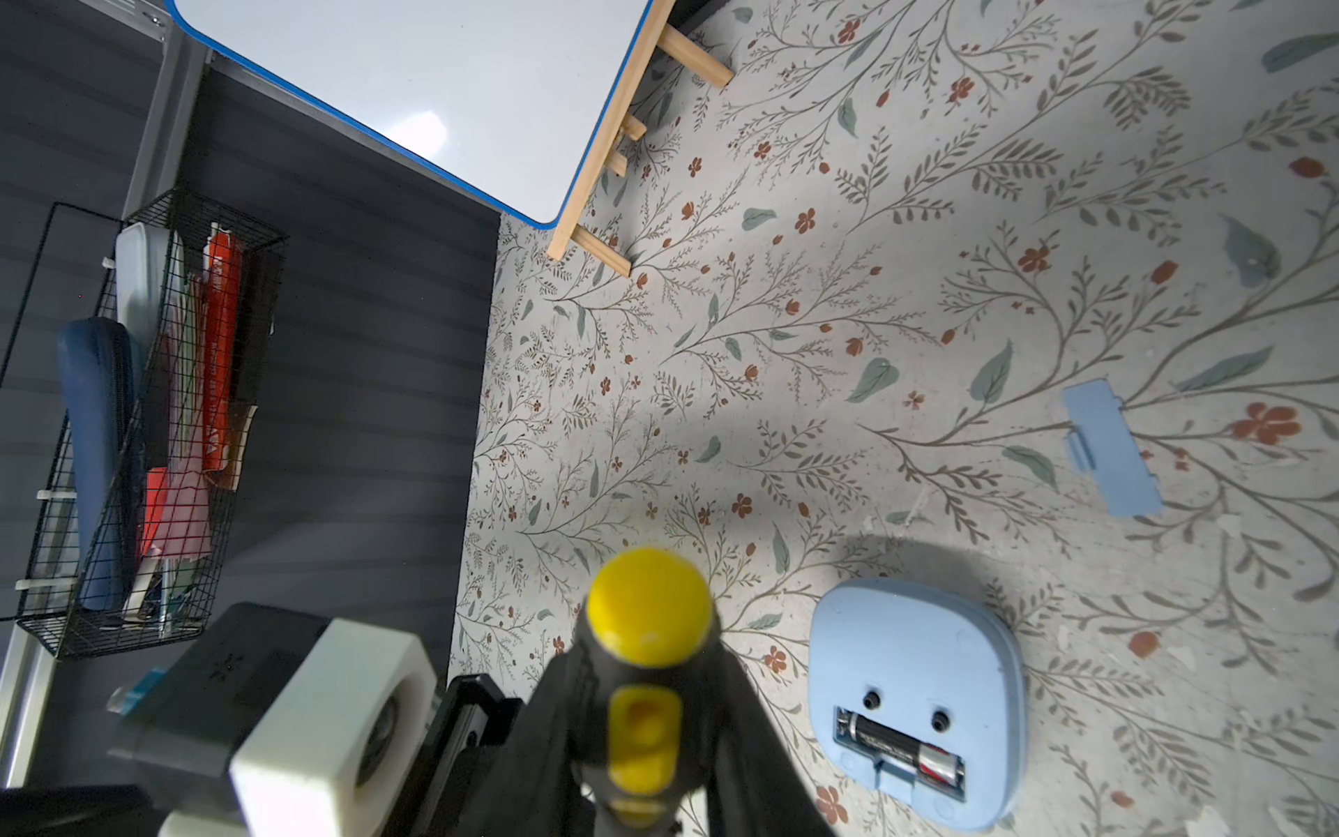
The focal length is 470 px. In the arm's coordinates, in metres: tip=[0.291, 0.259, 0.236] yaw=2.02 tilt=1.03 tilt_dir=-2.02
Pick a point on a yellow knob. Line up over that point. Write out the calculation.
Yellow knob: at (648, 602)
Where the gripper would land: (939, 608)
Gap right in the picture ≈ 0.023 m (measured in the arm's xy plane; from this camera angle, the point appears left of the landing spot)
Gap up in the picture ≈ 0.017 m
Picture right, in the arm's axes = (cos(yaw), sin(yaw)) = (cos(2.02), sin(2.02)) = (-0.434, 0.901)
Picture up, in the arm's axes = (-sin(yaw), cos(yaw)) = (-0.901, -0.434)
Move = gap right × picture right + gap up × picture up = 0.023 × (-0.434, 0.901) + 0.017 × (-0.901, -0.434) = (-0.025, 0.013) m
Goal = tip + move = (0.291, 0.259) + (-0.025, 0.013) = (0.266, 0.272) m
Distance to move = √((-0.025)² + 0.013²) = 0.028 m
Lined up already (within 0.02 m)? 0.028 ≥ 0.02, so no
